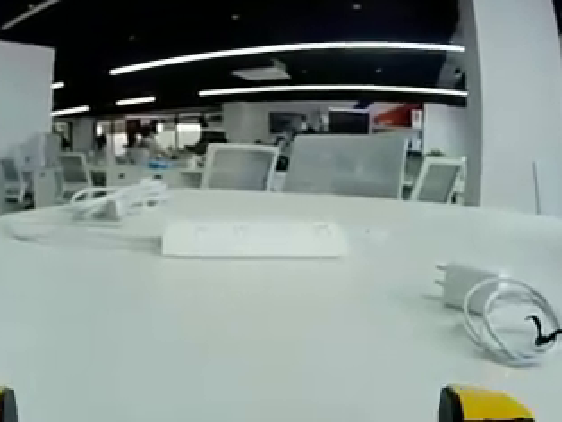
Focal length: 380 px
### I want to know how far the surface at (122,109) is from the camera.
4.74m

### I want to know how far the surface at (348,74) is from the camera.
4.84m

### I want to know how far the surface at (498,338) is from the camera.
0.19m

